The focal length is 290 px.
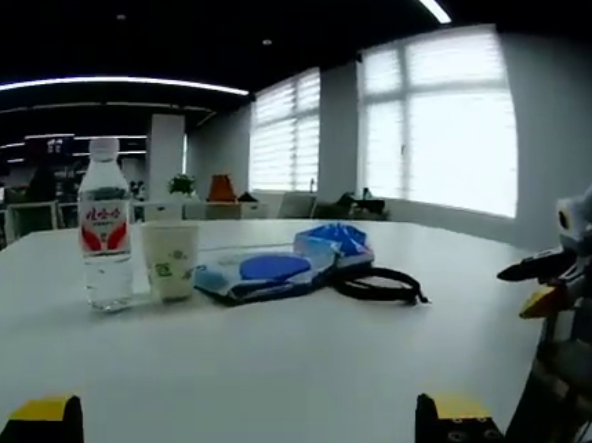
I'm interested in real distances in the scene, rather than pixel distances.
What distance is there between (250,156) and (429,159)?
344.8 cm

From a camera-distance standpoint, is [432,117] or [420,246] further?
[432,117]

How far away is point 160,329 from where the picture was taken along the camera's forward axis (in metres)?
0.23

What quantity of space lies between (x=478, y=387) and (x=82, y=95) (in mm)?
5970

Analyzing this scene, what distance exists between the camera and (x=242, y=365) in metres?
0.19

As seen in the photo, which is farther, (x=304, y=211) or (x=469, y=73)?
(x=304, y=211)

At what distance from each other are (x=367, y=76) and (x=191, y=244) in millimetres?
3537

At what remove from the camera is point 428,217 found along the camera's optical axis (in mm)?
2557

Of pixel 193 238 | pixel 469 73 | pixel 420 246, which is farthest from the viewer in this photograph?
pixel 469 73

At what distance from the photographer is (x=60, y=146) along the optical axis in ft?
8.66

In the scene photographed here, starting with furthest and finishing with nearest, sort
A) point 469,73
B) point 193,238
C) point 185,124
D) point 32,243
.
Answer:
point 185,124, point 469,73, point 32,243, point 193,238

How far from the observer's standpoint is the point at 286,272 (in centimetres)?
38.8

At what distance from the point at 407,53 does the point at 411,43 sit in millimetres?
137

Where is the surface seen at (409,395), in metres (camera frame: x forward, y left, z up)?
(0.163, -0.081, -0.113)

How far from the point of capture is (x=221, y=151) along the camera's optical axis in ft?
19.71

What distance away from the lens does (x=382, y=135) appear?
3.04 metres

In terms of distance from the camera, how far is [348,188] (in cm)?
343.5

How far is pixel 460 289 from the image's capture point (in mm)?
428

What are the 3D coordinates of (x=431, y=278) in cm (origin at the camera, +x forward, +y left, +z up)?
(48.5, -24.8, -9.3)

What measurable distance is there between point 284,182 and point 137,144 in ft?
11.30

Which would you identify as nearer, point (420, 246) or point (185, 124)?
point (420, 246)

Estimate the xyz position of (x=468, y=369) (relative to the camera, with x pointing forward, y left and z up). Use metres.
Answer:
(0.192, -0.150, -0.114)

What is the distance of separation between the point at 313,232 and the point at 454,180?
236.2 centimetres
